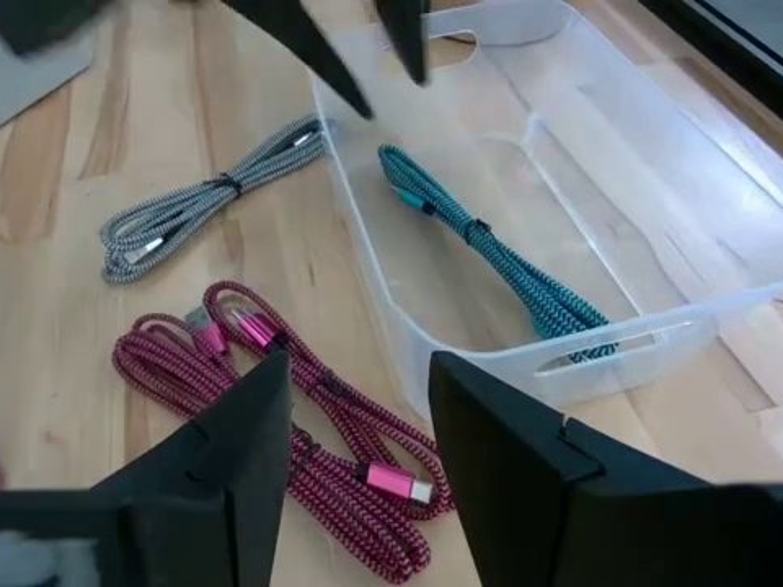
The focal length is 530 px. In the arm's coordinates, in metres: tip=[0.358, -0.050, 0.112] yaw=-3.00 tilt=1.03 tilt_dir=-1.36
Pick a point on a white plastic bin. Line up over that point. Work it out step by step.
White plastic bin: pixel (547, 132)
Spot straight below the gripper: (388, 525)
Offset right in the picture ≈ 0.117 m
Offset up in the picture ≈ 0.232 m
Picture right, in the arm's axes = (cos(yaw), sin(yaw)) = (cos(-3.00), sin(-3.00)) = (-0.990, -0.141)
Picture up, in the arm's axes = (-sin(yaw), cos(yaw)) = (0.141, -0.990)
Move = offset right × picture right + offset up × picture up = 0.117 × (-0.990, -0.141) + 0.232 × (0.141, -0.990) = (-0.083, -0.246) m
Goal = tip + move = (0.358, -0.050) + (-0.083, -0.246) = (0.275, -0.296) m
Length of the move = √((-0.083)² + (-0.246)²) = 0.260 m
Lined up before the move (within 0.02 m)? 0.260 ≥ 0.02, so no
